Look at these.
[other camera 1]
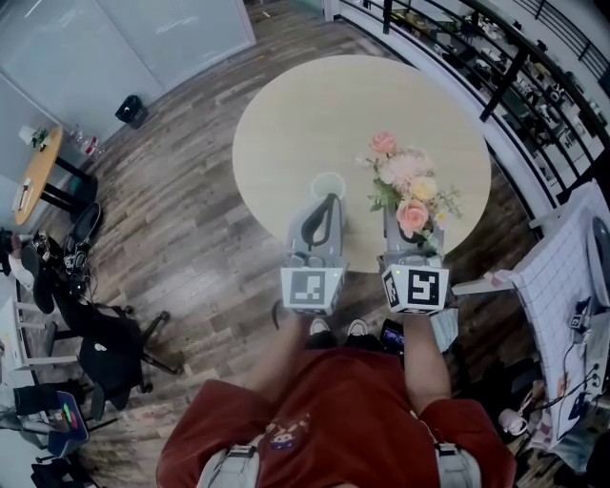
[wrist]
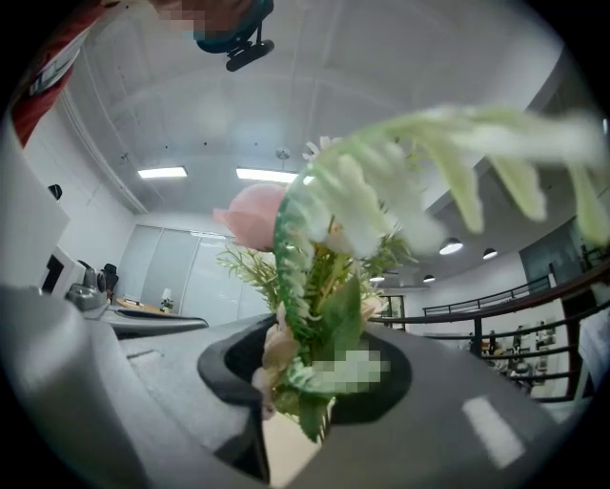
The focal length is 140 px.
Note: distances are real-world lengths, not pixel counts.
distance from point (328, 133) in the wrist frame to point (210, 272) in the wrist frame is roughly 3.29 m
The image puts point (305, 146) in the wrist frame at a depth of 2.35 m.
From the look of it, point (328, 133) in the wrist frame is 2.11 m from the camera.
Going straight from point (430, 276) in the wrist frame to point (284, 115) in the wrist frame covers 7.34 m.
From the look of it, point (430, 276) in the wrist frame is 4.94 m from the camera.
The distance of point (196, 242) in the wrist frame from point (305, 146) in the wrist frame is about 2.87 m.
